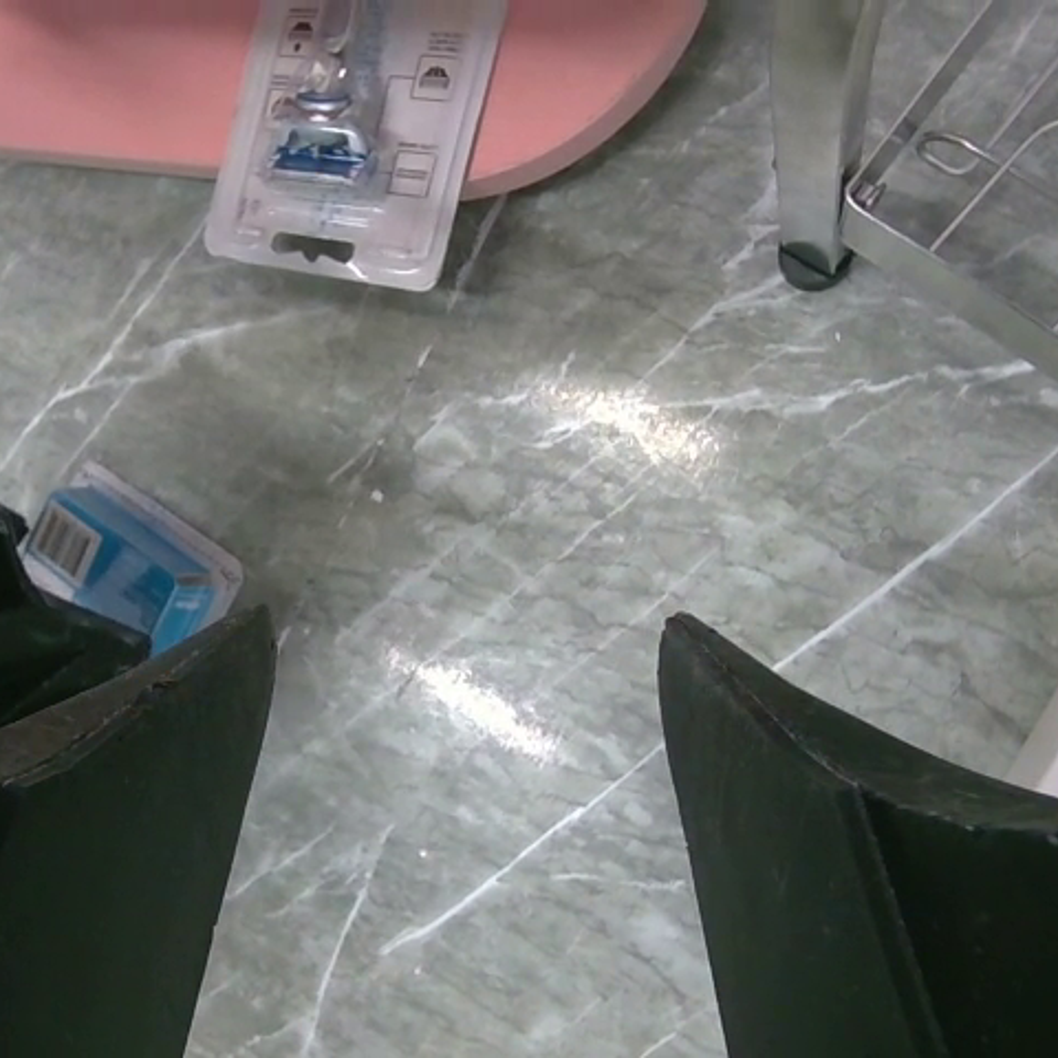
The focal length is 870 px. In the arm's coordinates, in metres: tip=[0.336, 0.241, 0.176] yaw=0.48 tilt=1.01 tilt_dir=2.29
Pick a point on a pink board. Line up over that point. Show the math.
Pink board: at (84, 82)
Going straight down, the gripper lands at: (647, 619)
Error right in the picture ≈ -0.230 m
Error up in the picture ≈ 0.227 m
Picture right, in the arm's axes = (cos(yaw), sin(yaw)) = (cos(0.48), sin(0.48)) = (0.887, 0.462)
Picture up, in the arm's axes = (-sin(yaw), cos(yaw)) = (-0.462, 0.887)
Move = error right × picture right + error up × picture up = -0.230 × (0.887, 0.462) + 0.227 × (-0.462, 0.887) = (-0.309, 0.095) m
New position = tip + move = (0.336, 0.241) + (-0.309, 0.095) = (0.027, 0.336) m
Length of the move = √((-0.309)² + 0.095²) = 0.323 m
Already lined up (within 0.02 m)? 0.323 ≥ 0.02, so no
